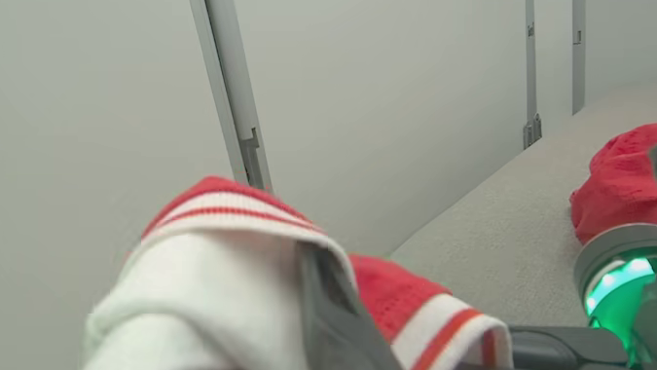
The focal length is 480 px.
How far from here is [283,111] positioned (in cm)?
82.4

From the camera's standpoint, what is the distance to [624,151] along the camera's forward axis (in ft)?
1.57

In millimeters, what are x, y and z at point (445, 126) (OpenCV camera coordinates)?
(286, -144, 1233)

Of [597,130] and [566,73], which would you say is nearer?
[597,130]

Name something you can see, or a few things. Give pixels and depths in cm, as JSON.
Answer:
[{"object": "plain red garment", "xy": [627, 180], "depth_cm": 45.8}]

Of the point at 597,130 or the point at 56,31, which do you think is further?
the point at 597,130

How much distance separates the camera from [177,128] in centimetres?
67.2

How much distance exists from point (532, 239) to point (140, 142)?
50.4 cm

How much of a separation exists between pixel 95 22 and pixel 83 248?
28.7cm

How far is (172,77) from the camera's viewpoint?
0.66 meters

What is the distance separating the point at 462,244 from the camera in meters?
0.60

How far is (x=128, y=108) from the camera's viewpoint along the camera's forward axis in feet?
2.00

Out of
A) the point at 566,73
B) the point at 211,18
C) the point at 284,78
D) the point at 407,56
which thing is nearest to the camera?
the point at 211,18

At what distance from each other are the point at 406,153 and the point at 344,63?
28.7 cm

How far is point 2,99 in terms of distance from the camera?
0.50m

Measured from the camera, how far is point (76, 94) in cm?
55.8

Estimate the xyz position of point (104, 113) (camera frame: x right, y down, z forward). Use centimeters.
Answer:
(-28.6, -9.3, 58.7)

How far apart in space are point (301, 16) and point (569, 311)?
613mm
